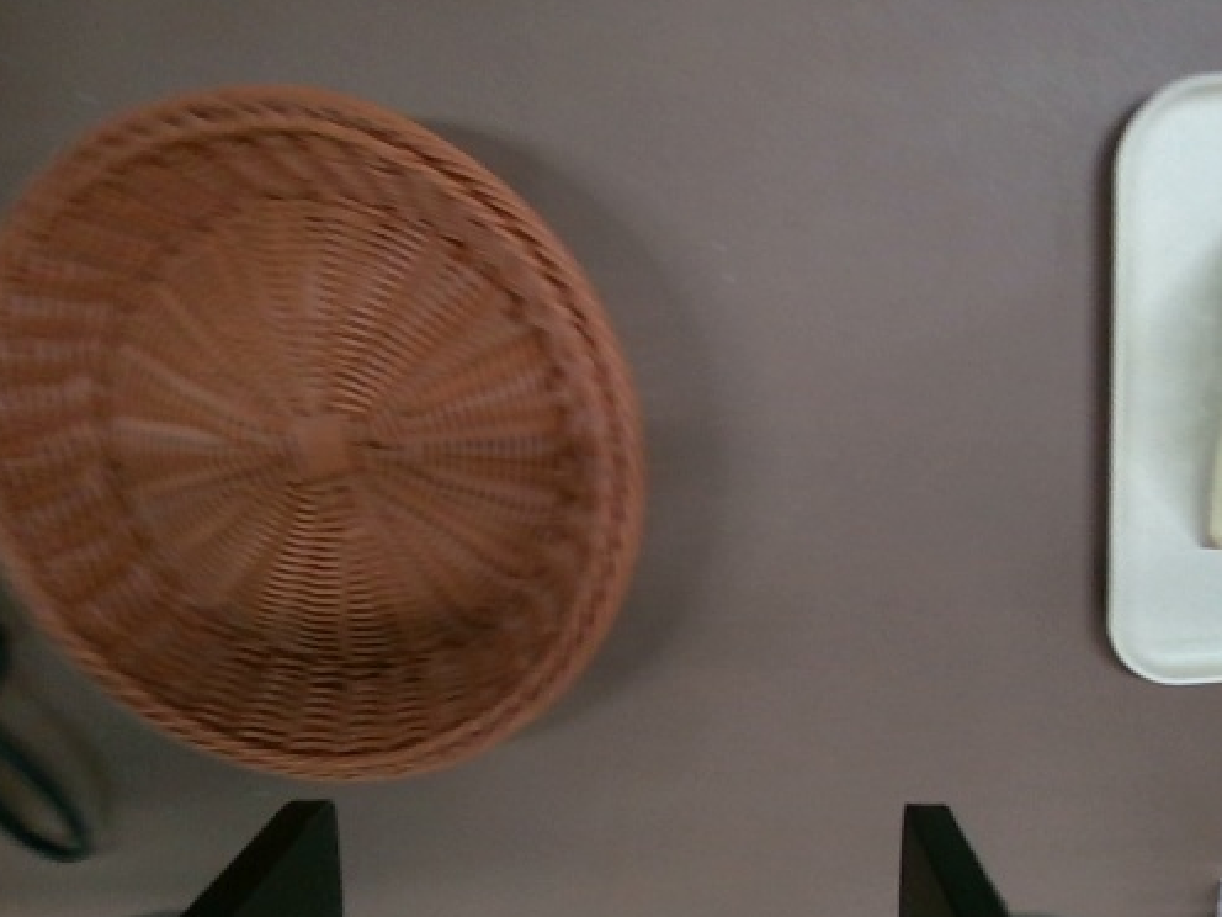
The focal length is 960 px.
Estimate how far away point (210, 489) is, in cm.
44.7
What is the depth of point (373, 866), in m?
0.51
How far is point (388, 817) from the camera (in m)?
0.50
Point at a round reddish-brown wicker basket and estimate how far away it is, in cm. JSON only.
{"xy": [301, 440], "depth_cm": 43.8}
